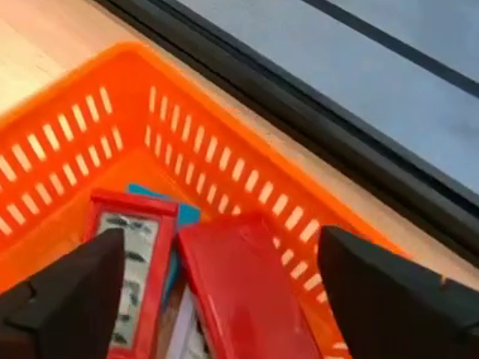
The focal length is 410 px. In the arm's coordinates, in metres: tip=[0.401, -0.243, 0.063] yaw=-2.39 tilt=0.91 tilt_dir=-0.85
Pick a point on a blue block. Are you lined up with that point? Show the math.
Blue block: pixel (187, 211)
Going straight down, the gripper lands at: (214, 287)
Offset right in the picture ~ -0.009 m
Offset up in the picture ~ 0.037 m
Picture right, in the arm's axes = (cos(yaw), sin(yaw)) = (cos(-2.39), sin(-2.39)) = (-0.731, -0.683)
Picture up, in the arm's axes = (-sin(yaw), cos(yaw)) = (0.683, -0.731)
Move = offset right * picture right + offset up * picture up = -0.009 * (-0.731, -0.683) + 0.037 * (0.683, -0.731) = (0.032, -0.021) m
Goal = tip + move = (0.401, -0.243) + (0.032, -0.021) = (0.433, -0.264) m
Distance to move = sqrt(0.032**2 + (-0.021)**2) = 0.038 m
Lined up (within 0.02 m)? 0.038 >= 0.02, so no
